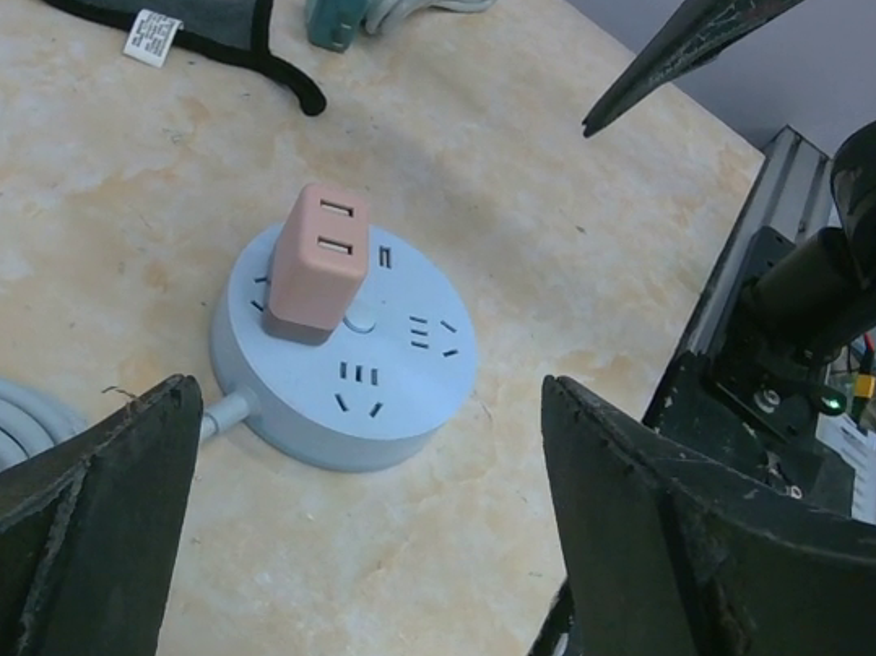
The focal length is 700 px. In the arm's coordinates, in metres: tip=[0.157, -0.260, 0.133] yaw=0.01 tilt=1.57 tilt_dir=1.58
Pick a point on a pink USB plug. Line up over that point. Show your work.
Pink USB plug: at (320, 244)
Going straight down, the gripper lands at: (237, 576)
Gap right in the picture ~ 0.000 m
Gap up in the picture ~ 0.087 m
Picture right, in the arm's axes = (cos(yaw), sin(yaw)) = (cos(0.01), sin(0.01)) = (1.000, 0.010)
Picture up, in the arm's axes = (-sin(yaw), cos(yaw)) = (-0.010, 1.000)
Move = gap right * picture right + gap up * picture up = 0.000 * (1.000, 0.010) + 0.087 * (-0.010, 1.000) = (-0.001, 0.087) m
New position = tip + move = (0.157, -0.260) + (-0.001, 0.087) = (0.156, -0.173) m
Distance to move = sqrt((-0.001)**2 + 0.087**2) = 0.087 m
Lined up to begin with (within 0.02 m)? 0.087 >= 0.02, so no
